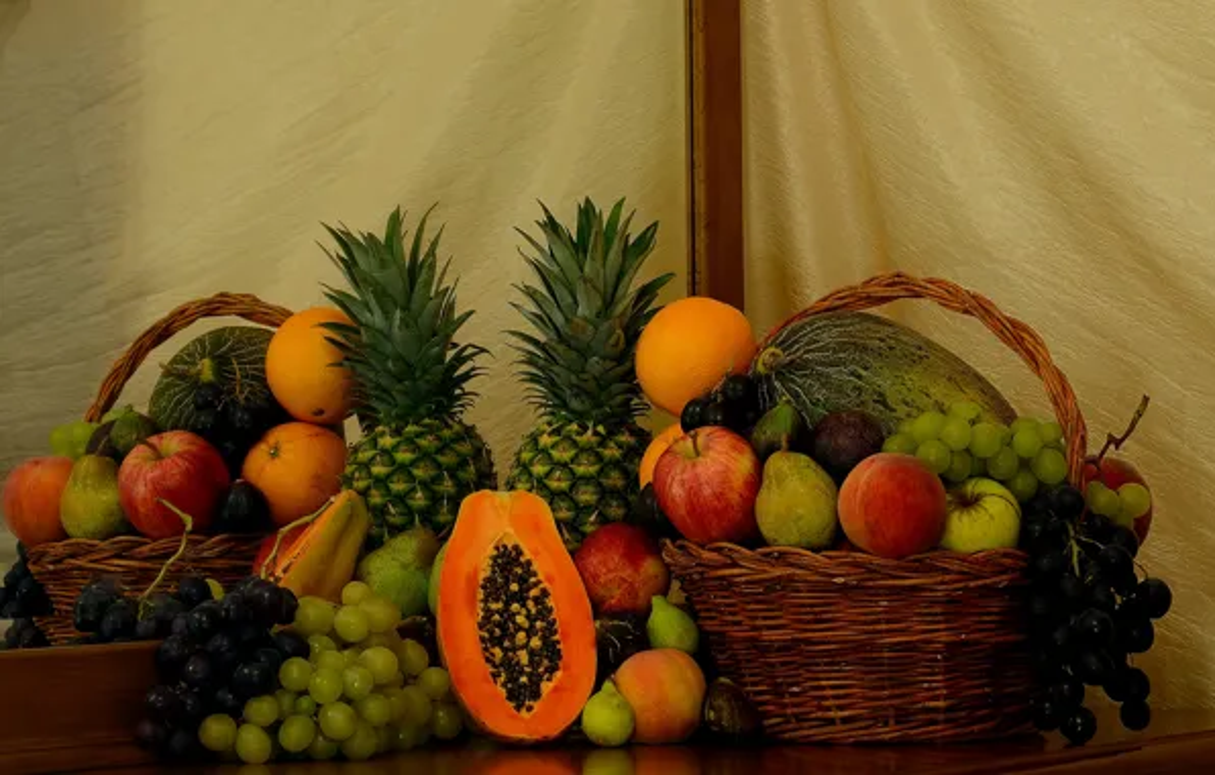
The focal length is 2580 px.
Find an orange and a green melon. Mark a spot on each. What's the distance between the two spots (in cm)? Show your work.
Orange: pixel (692, 349), depth ≈ 186.8 cm
Green melon: pixel (869, 370), depth ≈ 180.7 cm
Difference across the image ≈ 12.3 cm
Depth difference = 186.8 - 180.7 = 6.1 cm
Distance = √(difference across the image² + depth difference²) = √(12.3² + 6.1²) = 13.7 cm
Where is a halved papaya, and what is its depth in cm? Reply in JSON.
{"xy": [514, 618], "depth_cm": 173.6}
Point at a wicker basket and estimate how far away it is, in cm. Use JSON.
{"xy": [875, 604], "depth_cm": 166.1}
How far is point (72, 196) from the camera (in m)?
1.872
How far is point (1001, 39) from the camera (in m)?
2.081
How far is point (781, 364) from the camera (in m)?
1.826
